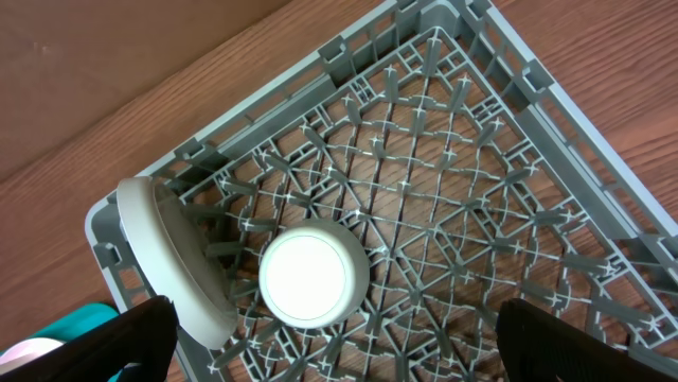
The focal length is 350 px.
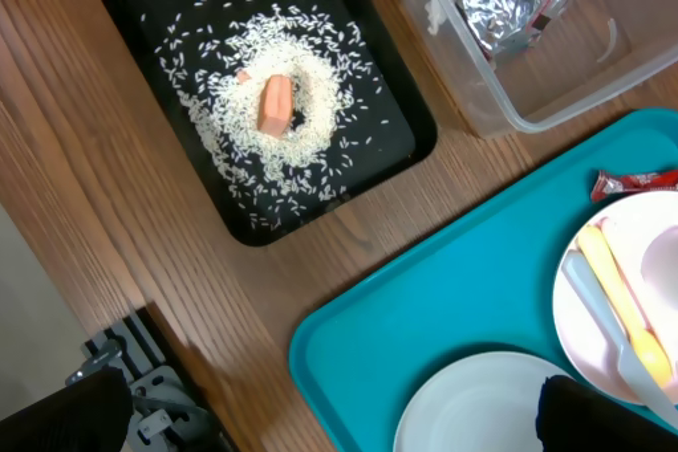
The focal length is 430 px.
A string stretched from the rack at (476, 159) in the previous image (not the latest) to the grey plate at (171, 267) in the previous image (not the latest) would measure 34.0 centimetres.
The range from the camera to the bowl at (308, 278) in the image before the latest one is 33.7 centimetres.
